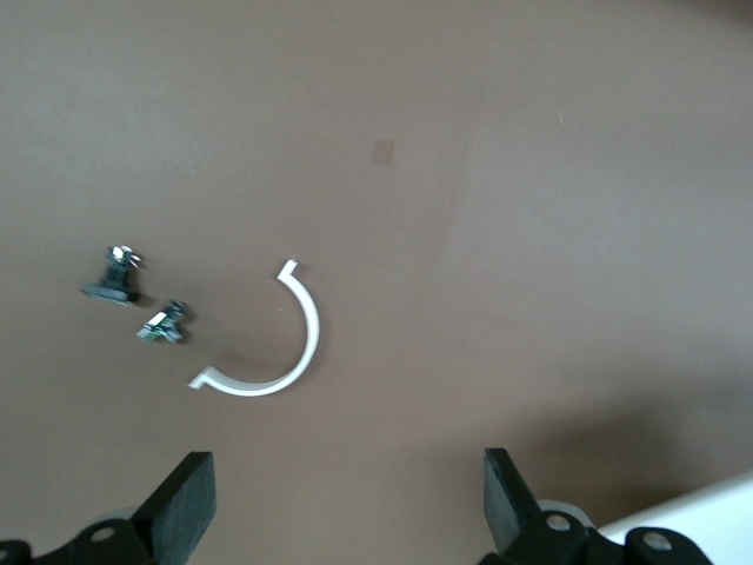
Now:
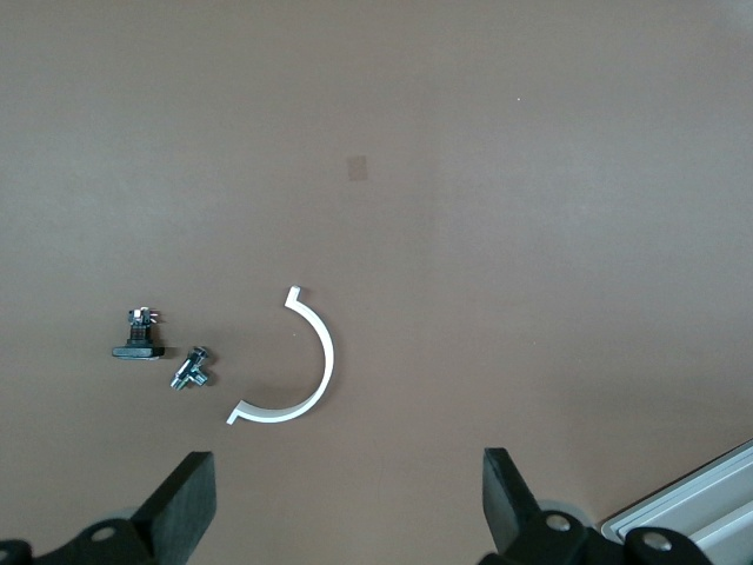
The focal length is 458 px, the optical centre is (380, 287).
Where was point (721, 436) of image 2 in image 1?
[679, 493]
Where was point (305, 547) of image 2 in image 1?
[246, 527]
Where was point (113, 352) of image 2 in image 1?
[84, 288]
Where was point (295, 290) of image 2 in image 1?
[292, 264]
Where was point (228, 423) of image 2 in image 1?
[193, 387]
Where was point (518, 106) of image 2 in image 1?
[559, 125]
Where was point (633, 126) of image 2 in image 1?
[667, 172]
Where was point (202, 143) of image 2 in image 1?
[225, 87]
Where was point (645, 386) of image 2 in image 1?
[618, 431]
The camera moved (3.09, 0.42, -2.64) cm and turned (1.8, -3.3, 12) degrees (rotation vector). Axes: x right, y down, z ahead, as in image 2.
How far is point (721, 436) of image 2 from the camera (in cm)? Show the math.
Match in image 1: (679, 493)
Lens distortion: small
With the camera's turn undone = (679, 493) rotated by (-1.8, 3.3, -12) degrees = (763, 446)
Shift in x = 763 - 721 = 42 px
Pixels from centre = 763 - 380 = 383 px
Depth = (focal length × move right - pixels from centre × move ahead) / shift = (458 × 3.09 - 383 × (-2.64)) / 42 = (1415.22 - (-1011.12)) / 42 = 2426.34 / 42 = 57.8 cm
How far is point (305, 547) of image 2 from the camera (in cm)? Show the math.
Match in image 1: (246, 527)
Lens distortion: small
With the camera's turn undone = (246, 527) rotated by (-1.8, 3.3, -12) degrees = (326, 563)
Shift in x = 326 - 305 = 21 px
Pixels from centre = 326 - 380 = -54 px
Depth = (focal length × move right - pixels from centre × move ahead) / shift = (458 × 3.09 - (-54) × (-2.64)) / 21 = (1415.22 - 142.56) / 21 = 1272.66 / 21 = 60.6 cm
